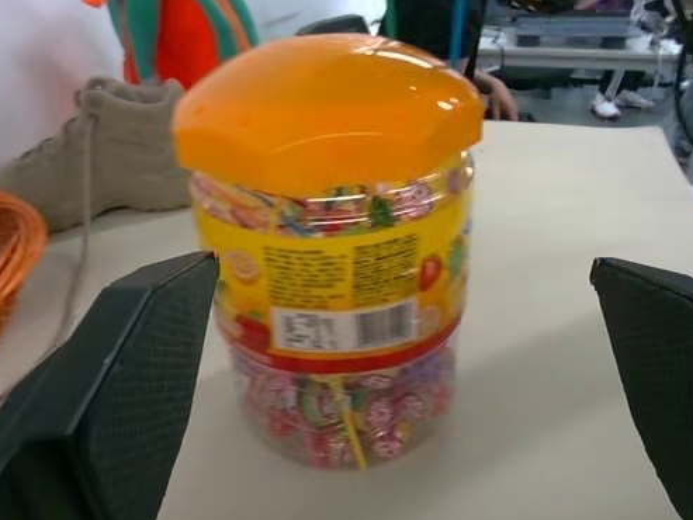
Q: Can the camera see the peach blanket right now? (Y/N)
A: N
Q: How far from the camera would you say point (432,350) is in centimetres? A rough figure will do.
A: Around 28 cm
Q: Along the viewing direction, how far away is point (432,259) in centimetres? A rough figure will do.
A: Around 24 cm
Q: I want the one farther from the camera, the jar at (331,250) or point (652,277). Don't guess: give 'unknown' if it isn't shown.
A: The jar at (331,250)
